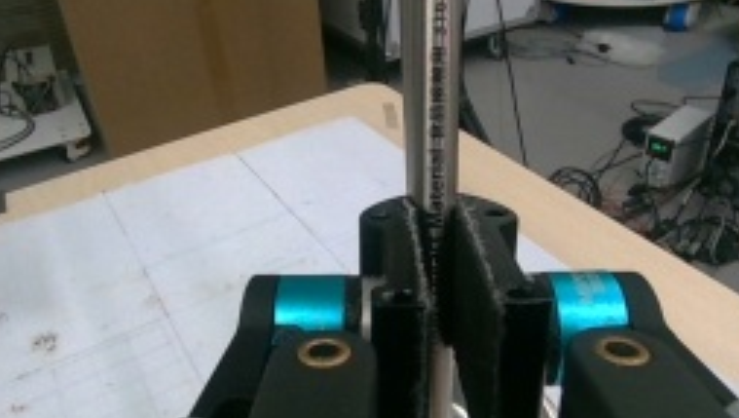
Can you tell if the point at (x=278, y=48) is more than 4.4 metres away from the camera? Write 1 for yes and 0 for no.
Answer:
0
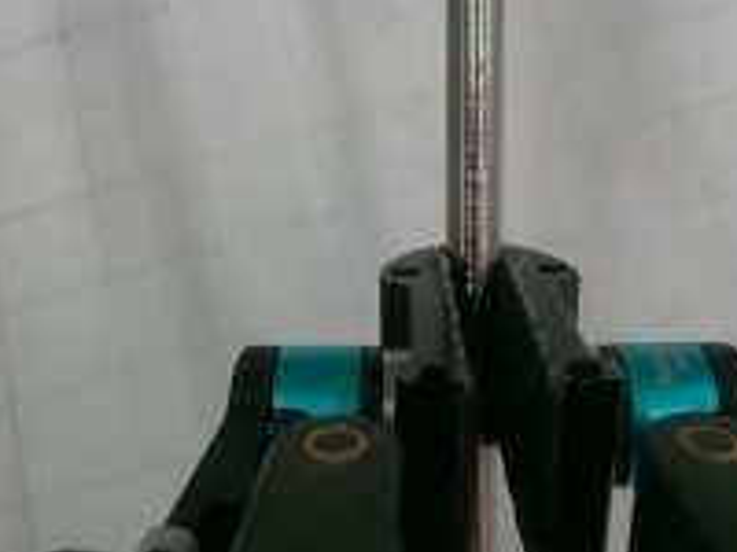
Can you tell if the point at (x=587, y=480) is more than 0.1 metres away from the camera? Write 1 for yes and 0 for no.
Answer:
0
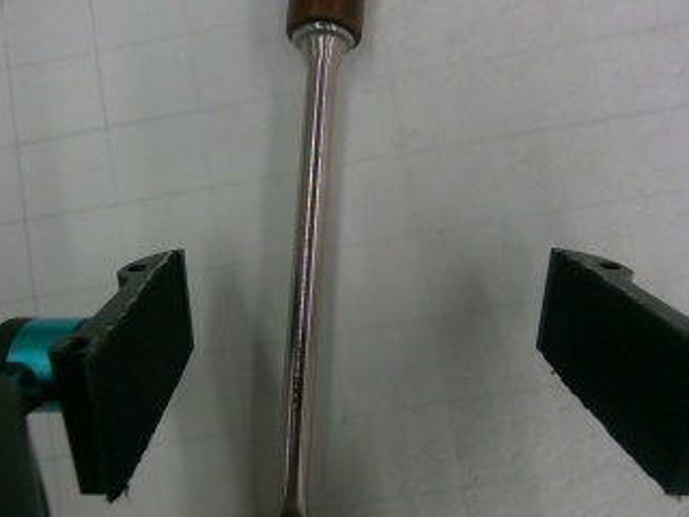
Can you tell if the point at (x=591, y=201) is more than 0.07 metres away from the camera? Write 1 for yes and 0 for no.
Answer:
1
